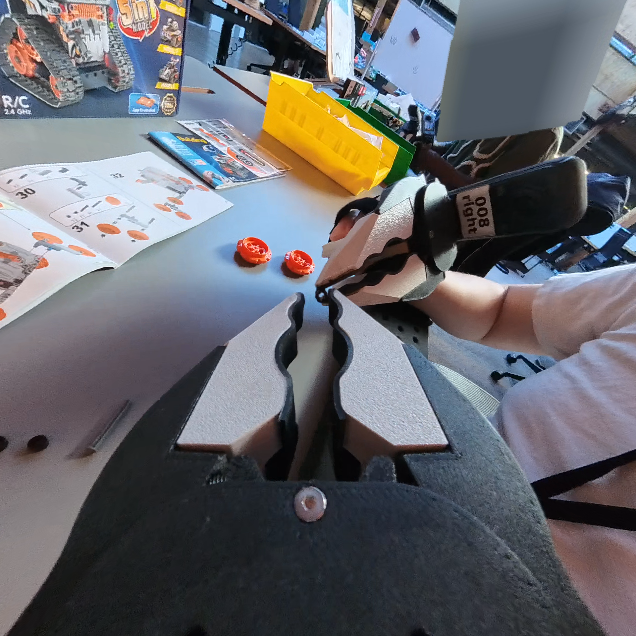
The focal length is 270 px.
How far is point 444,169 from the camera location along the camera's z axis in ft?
3.21

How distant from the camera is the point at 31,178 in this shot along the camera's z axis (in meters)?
0.23

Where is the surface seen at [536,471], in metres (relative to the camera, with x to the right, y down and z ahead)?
(0.187, 0.131, 0.228)

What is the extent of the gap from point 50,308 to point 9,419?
76 millimetres

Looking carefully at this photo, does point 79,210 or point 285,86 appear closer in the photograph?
point 79,210

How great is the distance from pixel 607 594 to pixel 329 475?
0.18m

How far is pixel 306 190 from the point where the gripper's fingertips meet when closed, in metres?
0.42

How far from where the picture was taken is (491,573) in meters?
0.04

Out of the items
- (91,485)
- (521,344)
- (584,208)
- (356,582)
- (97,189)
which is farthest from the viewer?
(521,344)

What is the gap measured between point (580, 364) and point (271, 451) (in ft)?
1.12

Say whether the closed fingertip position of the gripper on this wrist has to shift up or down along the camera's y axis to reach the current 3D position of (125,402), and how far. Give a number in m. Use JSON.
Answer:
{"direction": "down", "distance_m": 0.068}

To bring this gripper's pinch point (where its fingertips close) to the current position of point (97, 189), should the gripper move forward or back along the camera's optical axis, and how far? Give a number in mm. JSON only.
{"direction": "forward", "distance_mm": 111}

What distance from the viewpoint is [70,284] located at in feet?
0.65

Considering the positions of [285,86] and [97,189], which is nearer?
[97,189]

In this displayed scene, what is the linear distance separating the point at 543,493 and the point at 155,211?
435 mm

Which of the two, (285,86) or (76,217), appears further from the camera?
(285,86)

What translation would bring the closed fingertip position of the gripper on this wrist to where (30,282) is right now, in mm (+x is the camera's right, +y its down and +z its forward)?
(-188, -9, 22)

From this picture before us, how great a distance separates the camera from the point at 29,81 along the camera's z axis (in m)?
0.27

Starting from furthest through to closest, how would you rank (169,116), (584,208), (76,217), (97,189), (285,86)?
(285,86), (169,116), (97,189), (76,217), (584,208)

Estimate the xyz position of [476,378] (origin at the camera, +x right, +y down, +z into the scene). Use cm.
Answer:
(100.1, 38.1, 168.1)

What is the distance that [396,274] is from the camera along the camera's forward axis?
188mm

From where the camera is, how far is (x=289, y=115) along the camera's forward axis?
0.57m

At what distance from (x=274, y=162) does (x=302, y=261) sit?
0.997ft

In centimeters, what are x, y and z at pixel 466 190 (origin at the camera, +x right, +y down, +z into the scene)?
(12.1, -10.4, 21.8)

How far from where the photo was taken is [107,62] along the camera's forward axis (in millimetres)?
316

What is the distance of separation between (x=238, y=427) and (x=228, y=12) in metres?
3.25

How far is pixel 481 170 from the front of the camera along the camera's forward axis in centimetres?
101.0
